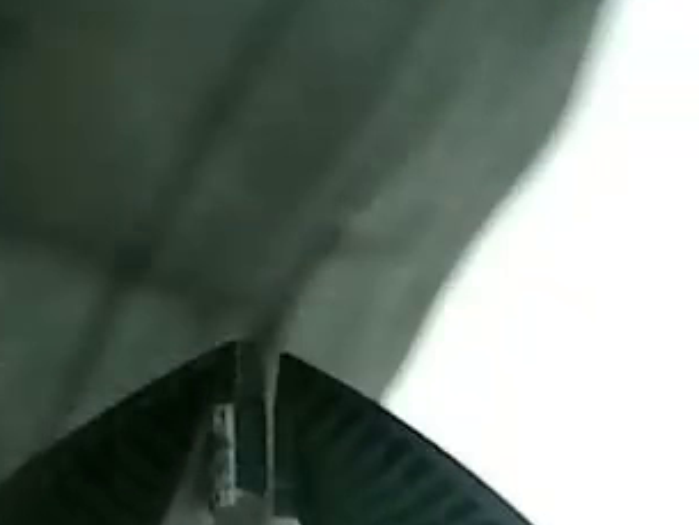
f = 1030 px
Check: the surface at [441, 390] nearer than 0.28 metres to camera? yes
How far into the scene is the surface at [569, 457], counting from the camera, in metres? Estimated at 0.165 metres.
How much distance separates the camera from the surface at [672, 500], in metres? Close to 0.169 metres.
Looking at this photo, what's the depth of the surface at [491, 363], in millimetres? Approximately 154 millimetres.
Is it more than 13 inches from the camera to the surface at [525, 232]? no
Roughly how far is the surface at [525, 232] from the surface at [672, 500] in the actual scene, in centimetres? About 5.9 centimetres.
